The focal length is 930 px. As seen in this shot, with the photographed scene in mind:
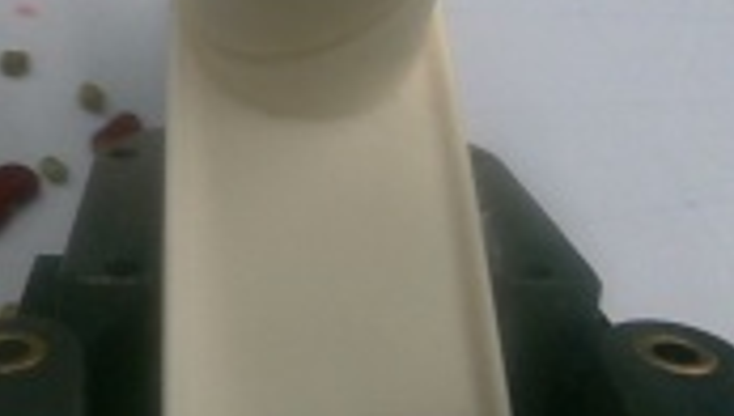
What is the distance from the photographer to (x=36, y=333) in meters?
0.072

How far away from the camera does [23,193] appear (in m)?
0.147

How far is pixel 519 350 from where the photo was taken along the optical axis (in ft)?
0.273

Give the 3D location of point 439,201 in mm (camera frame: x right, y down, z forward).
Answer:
(6, -1, 88)

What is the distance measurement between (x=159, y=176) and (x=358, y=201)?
2.3 cm

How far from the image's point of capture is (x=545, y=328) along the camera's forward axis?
8.4 cm

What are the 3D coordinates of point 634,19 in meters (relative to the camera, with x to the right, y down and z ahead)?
(0.076, -0.055, 0.282)

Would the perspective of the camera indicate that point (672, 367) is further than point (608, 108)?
No

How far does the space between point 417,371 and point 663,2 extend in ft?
0.802

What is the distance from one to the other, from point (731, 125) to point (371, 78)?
0.698ft

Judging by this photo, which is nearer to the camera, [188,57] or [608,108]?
[188,57]

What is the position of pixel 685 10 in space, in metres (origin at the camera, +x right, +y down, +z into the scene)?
(0.096, -0.061, 0.300)

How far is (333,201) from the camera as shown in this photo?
8.7 centimetres

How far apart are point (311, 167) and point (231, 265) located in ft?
0.043

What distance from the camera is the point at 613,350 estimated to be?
0.076 m

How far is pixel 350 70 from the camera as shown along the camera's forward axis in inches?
3.56

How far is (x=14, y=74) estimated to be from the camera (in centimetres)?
15.9

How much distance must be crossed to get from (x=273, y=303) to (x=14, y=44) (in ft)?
0.350

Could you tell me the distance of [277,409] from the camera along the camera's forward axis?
75 millimetres
